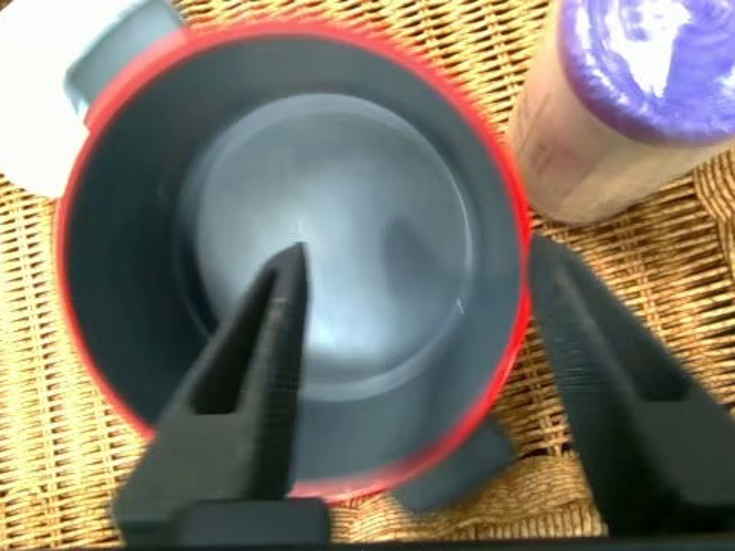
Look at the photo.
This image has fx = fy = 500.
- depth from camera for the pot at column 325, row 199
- About 165 millimeters.
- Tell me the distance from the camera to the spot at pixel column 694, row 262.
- Maybe 207 millimeters.
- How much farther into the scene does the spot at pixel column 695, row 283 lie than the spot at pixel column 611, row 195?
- Close to 54 millimeters.
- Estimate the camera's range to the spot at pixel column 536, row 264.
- About 111 millimeters.
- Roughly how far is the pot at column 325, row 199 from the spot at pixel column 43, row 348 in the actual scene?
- 184 millimeters
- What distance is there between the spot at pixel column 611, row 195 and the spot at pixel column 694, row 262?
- Around 85 millimeters, point to point.
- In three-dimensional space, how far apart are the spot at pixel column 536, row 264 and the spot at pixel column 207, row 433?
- The distance is about 77 millimeters.
